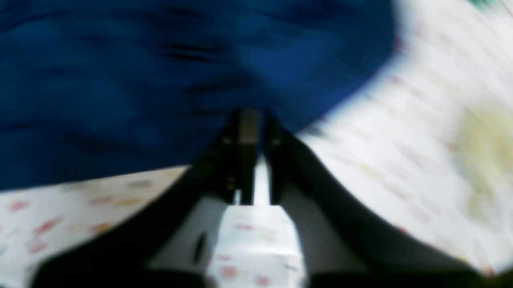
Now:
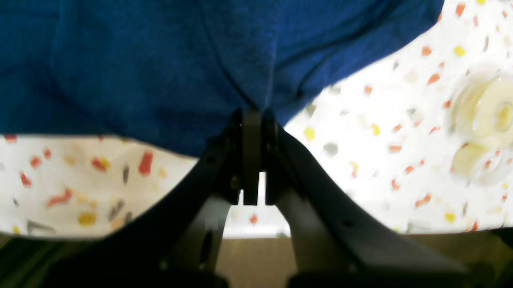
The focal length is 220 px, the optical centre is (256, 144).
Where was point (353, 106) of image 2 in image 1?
[338, 148]
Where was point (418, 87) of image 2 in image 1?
[401, 123]
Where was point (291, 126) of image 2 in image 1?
hidden
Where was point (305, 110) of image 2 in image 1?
hidden
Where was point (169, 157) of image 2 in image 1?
hidden
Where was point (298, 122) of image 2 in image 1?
hidden
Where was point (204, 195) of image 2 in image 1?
on the gripper
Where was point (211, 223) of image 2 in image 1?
on the gripper
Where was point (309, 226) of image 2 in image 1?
on the gripper
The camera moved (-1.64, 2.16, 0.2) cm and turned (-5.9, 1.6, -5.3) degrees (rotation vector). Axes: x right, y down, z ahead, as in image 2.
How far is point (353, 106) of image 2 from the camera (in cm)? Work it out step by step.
Same point in image 1: (338, 148)
Lens distortion: small
Corrected for the turn = (338, 148) rotated by (5.9, -1.6, 5.3) degrees = (332, 133)
Parallax in y = 133 - 106 = 27 px
Pixels from centre = 133 - 144 = -11 px
Depth = (focal length × move down - pixels from centre × move ahead) / parallax = (220 × 2.16 - (-11) × 0.2) / 27 = (475.2 - (-2.2)) / 27 = 477.4 / 27 = 17.7 cm
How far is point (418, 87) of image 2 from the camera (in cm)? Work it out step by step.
Same point in image 1: (401, 123)
Lens distortion: small
Corrected for the turn = (401, 123) rotated by (5.9, -1.6, 5.3) degrees = (396, 114)
Parallax in y = 114 - 87 = 27 px
Pixels from centre = 114 - 144 = -30 px
Depth = (focal length × move down - pixels from centre × move ahead) / parallax = (220 × 2.16 - (-30) × 0.2) / 27 = (475.2 - (-6)) / 27 = 481.2 / 27 = 17.8 cm
